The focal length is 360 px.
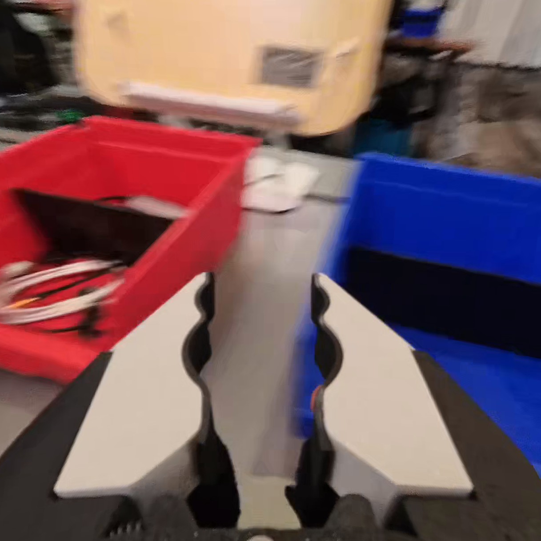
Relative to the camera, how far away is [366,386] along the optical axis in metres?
0.080

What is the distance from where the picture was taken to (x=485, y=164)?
8.555ft

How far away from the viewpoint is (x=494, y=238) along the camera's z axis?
1.292 ft

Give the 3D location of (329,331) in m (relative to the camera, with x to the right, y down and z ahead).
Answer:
(0.017, 0.018, 0.100)

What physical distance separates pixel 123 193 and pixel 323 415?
479 millimetres

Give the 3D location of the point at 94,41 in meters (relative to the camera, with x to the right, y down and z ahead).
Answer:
(-0.209, -0.264, 0.461)

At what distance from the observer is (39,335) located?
0.234 meters

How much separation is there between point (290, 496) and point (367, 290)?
0.584 ft

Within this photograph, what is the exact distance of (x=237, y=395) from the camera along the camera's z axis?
0.864 ft

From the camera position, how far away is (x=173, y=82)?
448mm

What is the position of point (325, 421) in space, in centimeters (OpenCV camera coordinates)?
(1.1, 3.2, 7.1)

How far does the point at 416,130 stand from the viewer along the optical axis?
2.497 meters

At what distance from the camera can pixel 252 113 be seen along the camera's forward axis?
16.27 inches

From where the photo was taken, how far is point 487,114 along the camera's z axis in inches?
143.89

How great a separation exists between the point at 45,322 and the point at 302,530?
33.4 centimetres

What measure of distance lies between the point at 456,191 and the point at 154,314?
370 millimetres
